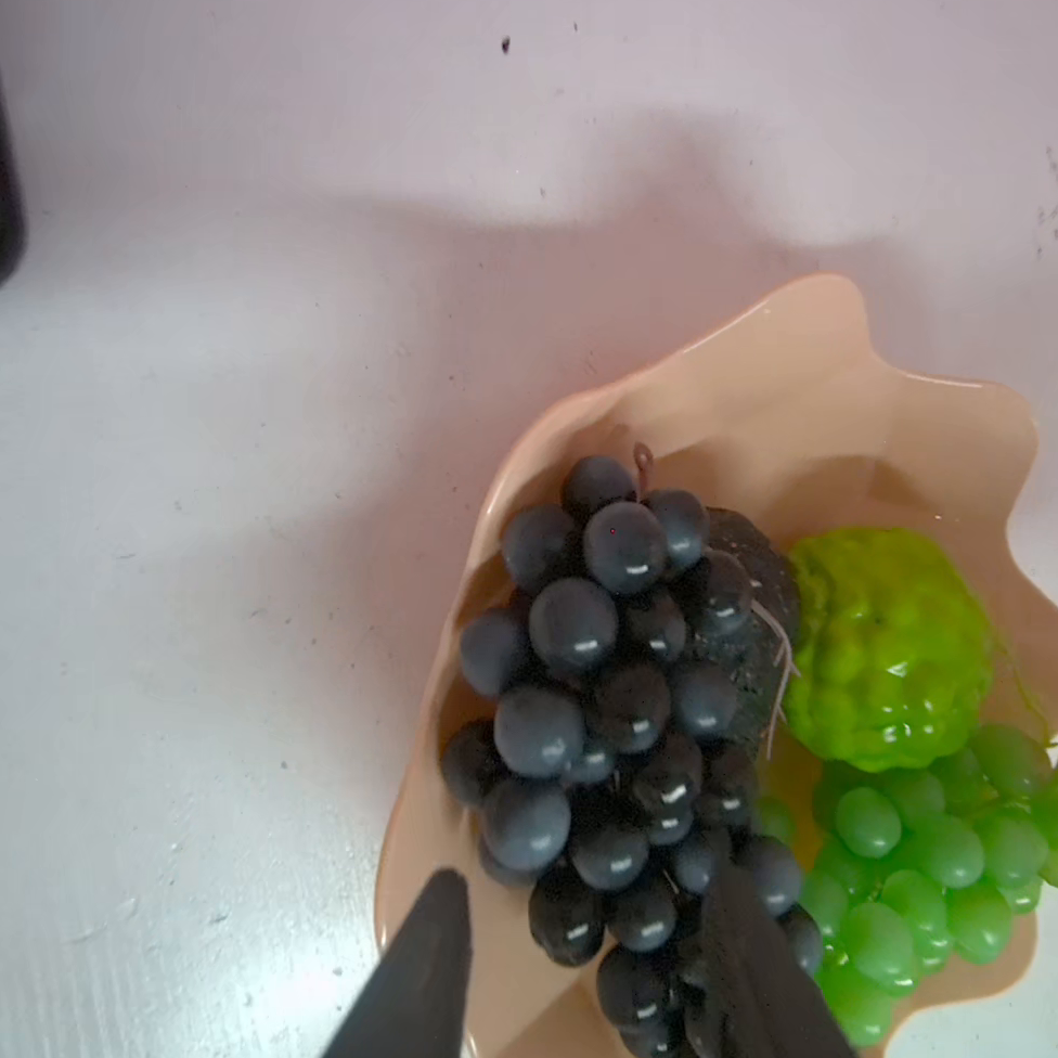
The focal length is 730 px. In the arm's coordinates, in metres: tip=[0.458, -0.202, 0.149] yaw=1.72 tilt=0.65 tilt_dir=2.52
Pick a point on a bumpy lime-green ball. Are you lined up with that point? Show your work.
Bumpy lime-green ball: at (894, 636)
Where the gripper would land if lowered vertically: (415, 741)
Error right in the image: about 0.131 m
Error up in the image: about 0.013 m
Image right, in the arm's axes = (cos(yaw), sin(yaw)) = (cos(1.72), sin(1.72)) = (-0.149, 0.989)
Image up, in the arm's axes = (-sin(yaw), cos(yaw)) = (-0.989, -0.149)
Move = error right * image right + error up * image up = 0.131 * (-0.149, 0.989) + 0.013 * (-0.989, -0.149) = (-0.032, 0.128) m
Target = tip + move = (0.458, -0.202) + (-0.032, 0.128) = (0.426, -0.074) m
Distance to move = sqrt((-0.032)^2 + 0.128^2) = 0.132 m
Lined up (within 0.02 m)? 0.132 >= 0.02, so no
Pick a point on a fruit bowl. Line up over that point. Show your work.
Fruit bowl: at (771, 415)
Where the gripper would land if lowered vertically: (415, 741)
Error right in the image: about 0.117 m
Error up in the image: about 0.073 m
Image right, in the arm's axes = (cos(yaw), sin(yaw)) = (cos(1.72), sin(1.72)) = (-0.149, 0.989)
Image up, in the arm's axes = (-sin(yaw), cos(yaw)) = (-0.989, -0.149)
Move = error right * image right + error up * image up = 0.117 * (-0.149, 0.989) + 0.073 * (-0.989, -0.149) = (-0.090, 0.105) m
Target = tip + move = (0.458, -0.202) + (-0.090, 0.105) = (0.368, -0.097) m
Distance to move = sqrt((-0.090)^2 + 0.105^2) = 0.138 m
Lined up before the move (within 0.02 m)? 0.138 >= 0.02, so no
